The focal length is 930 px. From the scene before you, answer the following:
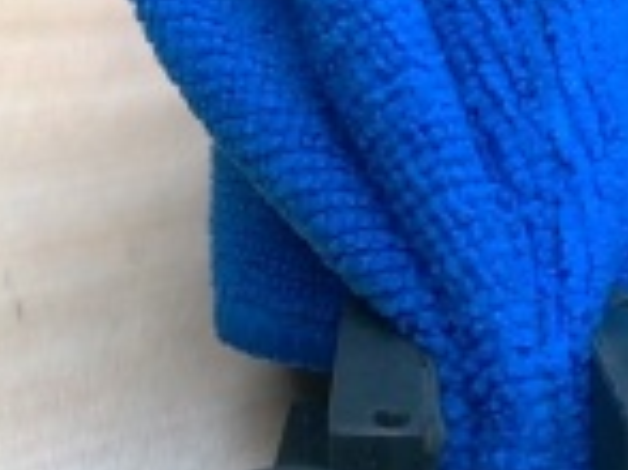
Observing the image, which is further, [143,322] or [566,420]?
[143,322]

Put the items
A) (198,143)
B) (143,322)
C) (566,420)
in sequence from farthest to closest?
(198,143) → (143,322) → (566,420)

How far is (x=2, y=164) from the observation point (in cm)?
16.0

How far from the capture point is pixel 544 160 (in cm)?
9.3

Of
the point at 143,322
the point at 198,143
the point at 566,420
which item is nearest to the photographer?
the point at 566,420

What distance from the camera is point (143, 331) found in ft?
0.47

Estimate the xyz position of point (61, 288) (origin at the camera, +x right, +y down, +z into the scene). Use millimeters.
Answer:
(-38, 8, 146)

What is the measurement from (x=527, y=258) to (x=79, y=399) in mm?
74

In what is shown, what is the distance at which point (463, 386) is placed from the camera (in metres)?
0.09

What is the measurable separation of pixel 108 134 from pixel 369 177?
0.08 meters

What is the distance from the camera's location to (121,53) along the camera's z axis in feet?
0.57

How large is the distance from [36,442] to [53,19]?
0.275 ft

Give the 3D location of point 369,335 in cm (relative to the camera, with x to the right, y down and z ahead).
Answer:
(0.6, 1.0, 9.2)

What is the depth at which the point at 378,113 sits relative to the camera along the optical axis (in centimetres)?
9.1

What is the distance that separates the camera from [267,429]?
134 mm

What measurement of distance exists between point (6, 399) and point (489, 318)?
7.8 centimetres

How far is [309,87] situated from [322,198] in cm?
1.2

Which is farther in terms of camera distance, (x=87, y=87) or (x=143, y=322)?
(x=87, y=87)

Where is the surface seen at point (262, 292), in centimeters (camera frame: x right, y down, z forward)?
(-0.6, 0.7, 11.0)

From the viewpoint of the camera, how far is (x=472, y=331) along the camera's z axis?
0.09 m

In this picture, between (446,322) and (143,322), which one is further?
(143,322)

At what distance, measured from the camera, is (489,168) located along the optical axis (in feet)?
0.31
